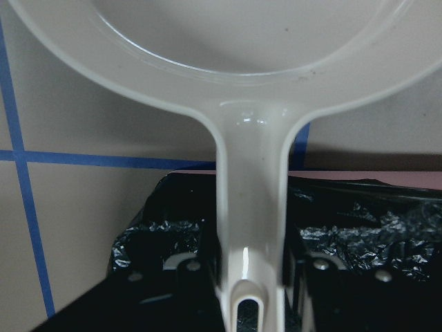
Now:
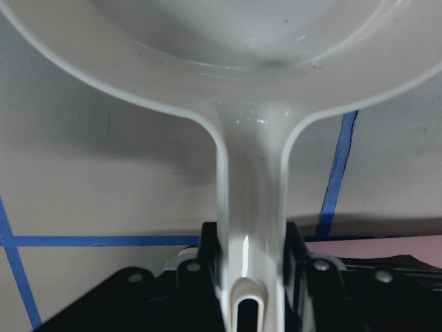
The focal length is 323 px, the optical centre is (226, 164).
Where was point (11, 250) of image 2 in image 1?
[21, 165]
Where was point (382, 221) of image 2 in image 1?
[350, 155]
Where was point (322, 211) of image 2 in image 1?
[296, 141]
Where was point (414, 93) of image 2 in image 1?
hidden
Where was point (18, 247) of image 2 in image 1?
[28, 162]
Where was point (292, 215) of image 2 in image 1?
hidden
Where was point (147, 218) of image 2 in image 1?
[140, 139]
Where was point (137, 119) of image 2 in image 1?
hidden
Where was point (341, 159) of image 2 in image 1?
hidden
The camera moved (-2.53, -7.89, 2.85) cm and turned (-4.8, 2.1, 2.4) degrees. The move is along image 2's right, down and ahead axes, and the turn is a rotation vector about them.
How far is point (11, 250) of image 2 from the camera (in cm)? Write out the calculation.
Match in image 1: (21, 165)
Lens distortion: small
Without the rotation = (21, 165) rotated by (4.8, -2.1, -2.4) degrees = (3, 147)
Shift in y = 147 - 250 = -103 px
Pixels from centre = 147 - 164 = -17 px
Depth = (focal length × move down - pixels from centre × move ahead) / shift = (323 × (-7.89) - (-17) × 2.85) / (-103) = (-2548.47 - (-48.45)) / (-103) = -2500.02 / (-103) = 24.3 cm
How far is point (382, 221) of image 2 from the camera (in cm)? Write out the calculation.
Match in image 1: (350, 155)
Lens distortion: small
Without the rotation = (350, 155) rotated by (4.8, -2.1, -2.4) degrees = (336, 123)
Shift in y = 123 - 221 = -98 px
Pixels from centre = 123 - 164 = -41 px
Depth = (focal length × move down - pixels from centre × move ahead) / shift = (323 × (-7.89) - (-41) × 2.85) / (-98) = (-2548.47 - (-116.85)) / (-98) = -2431.62 / (-98) = 24.8 cm
